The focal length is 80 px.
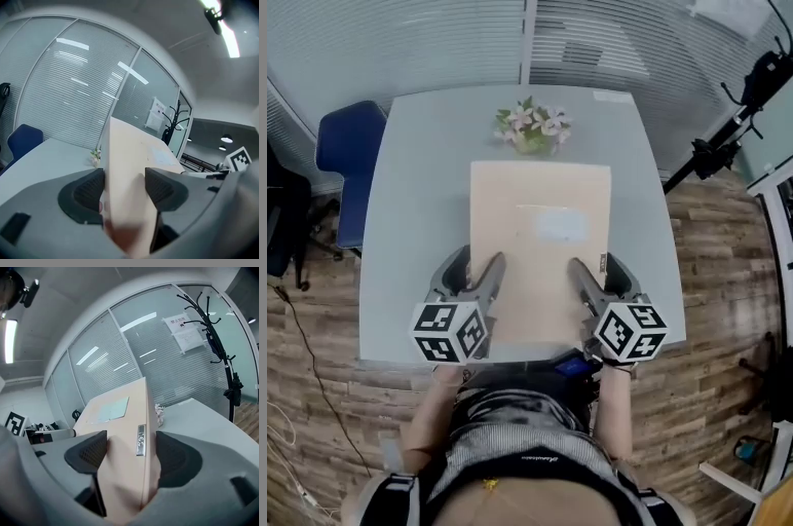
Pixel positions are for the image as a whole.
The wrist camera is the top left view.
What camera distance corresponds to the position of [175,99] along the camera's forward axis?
1.312 meters

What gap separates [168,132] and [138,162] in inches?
40.16

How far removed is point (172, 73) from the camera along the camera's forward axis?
1.200m

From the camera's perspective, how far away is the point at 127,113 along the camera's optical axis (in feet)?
3.027

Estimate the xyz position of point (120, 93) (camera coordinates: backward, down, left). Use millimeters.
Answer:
(-830, -416, 105)

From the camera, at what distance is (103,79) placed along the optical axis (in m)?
0.713

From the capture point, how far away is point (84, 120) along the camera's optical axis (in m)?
0.702

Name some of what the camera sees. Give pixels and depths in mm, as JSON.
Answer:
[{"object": "folder", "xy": [124, 167], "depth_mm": 99}]

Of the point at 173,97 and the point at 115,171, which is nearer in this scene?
the point at 115,171

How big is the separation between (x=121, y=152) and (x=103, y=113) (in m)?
0.755

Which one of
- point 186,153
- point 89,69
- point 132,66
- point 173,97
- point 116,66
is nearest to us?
point 89,69

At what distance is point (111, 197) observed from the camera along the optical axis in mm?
65

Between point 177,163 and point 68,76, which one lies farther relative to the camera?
point 68,76

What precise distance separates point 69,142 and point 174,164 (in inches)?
35.23

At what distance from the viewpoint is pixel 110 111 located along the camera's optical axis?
0.805 metres

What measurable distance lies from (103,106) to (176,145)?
5.936ft

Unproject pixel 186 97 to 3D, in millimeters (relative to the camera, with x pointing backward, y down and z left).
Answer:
(-1528, -750, -1385)

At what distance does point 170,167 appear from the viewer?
13.8cm
